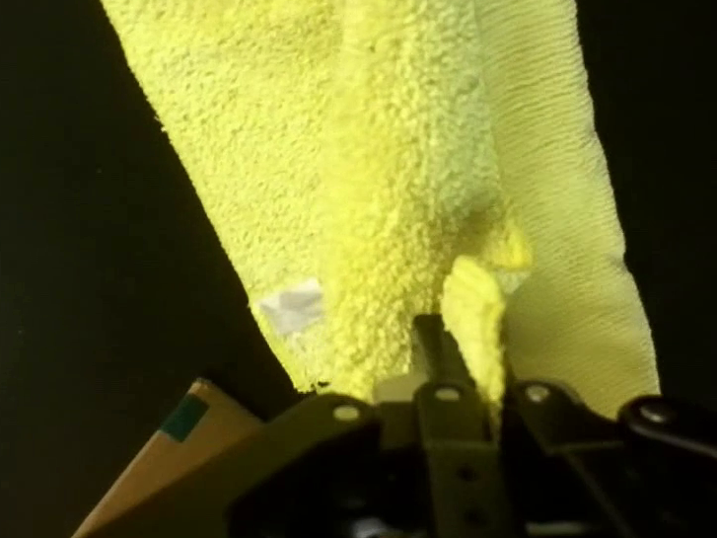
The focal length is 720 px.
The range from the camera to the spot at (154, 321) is 36.3 cm.
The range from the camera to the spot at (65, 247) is 35.7 cm.
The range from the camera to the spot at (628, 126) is 21.0 cm.
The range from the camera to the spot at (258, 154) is 27.4 cm.
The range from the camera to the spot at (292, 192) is 27.7 cm.
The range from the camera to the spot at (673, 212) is 22.1 cm.
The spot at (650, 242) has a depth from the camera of 23.0 cm.
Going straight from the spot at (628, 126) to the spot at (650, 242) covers 4.0 cm.
